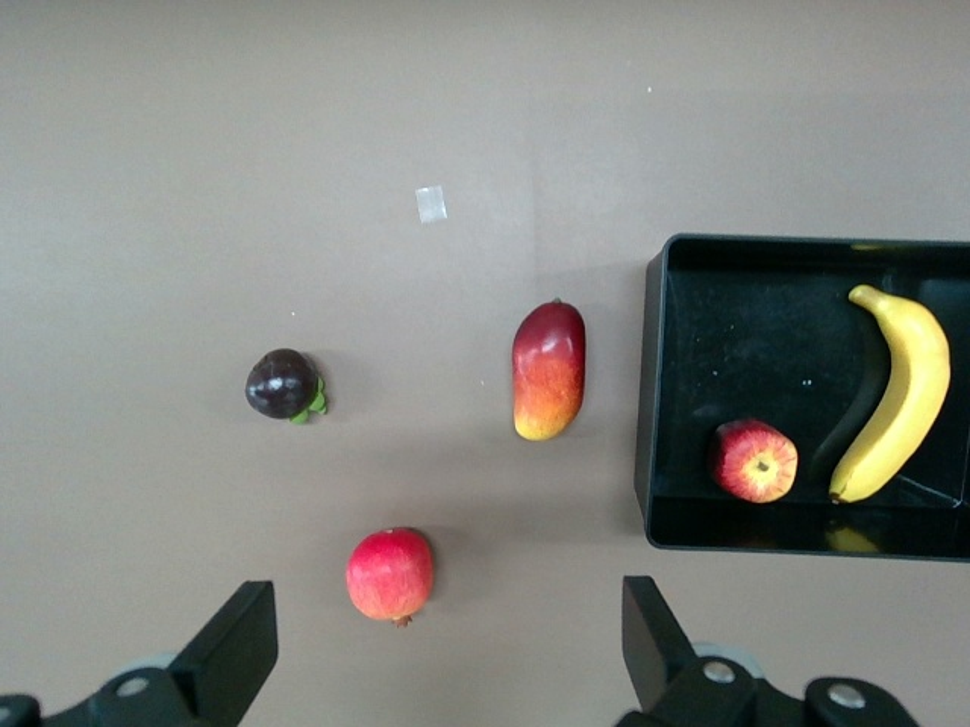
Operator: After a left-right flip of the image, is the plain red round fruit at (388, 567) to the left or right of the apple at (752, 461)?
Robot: Right.
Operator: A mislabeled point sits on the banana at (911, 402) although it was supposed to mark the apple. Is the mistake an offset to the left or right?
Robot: Right.
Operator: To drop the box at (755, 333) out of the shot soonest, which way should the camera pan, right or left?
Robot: Left.
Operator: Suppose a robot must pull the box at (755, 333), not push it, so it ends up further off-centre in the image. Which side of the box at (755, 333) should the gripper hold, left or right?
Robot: Right.
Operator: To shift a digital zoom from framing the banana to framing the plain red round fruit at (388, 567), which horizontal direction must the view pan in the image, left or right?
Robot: Left.
